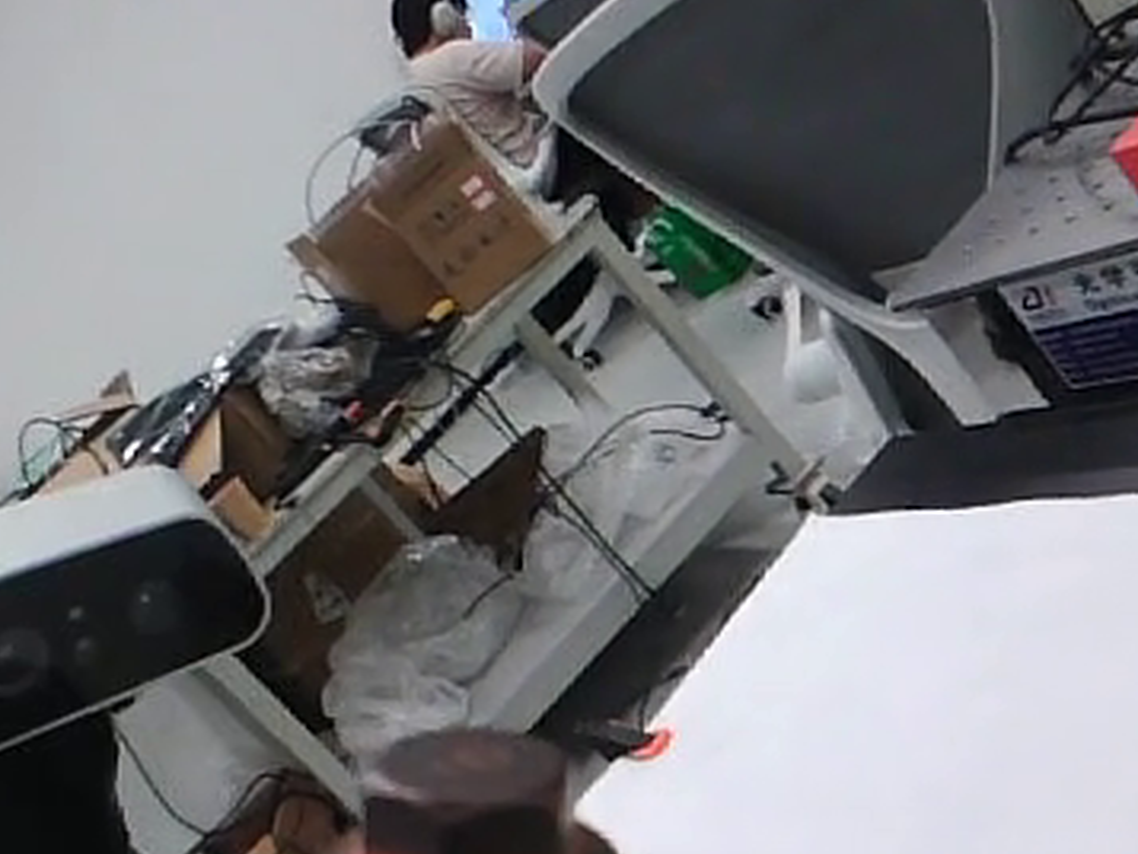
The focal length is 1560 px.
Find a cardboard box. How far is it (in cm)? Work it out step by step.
Position in the image: (435, 189)
Edge pixels: (406, 155), (516, 279)
Apparent size = sqrt((516 - 406)^2 + (279 - 155)^2) = 166 px
Physical size ≈ 31.6 cm
Depth = focal length * physical size / apparent size = 1560 * 31.6 / 166 = 297.0 cm
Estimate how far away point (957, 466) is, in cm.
82.6
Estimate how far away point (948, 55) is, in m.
1.273
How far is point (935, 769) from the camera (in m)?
0.607
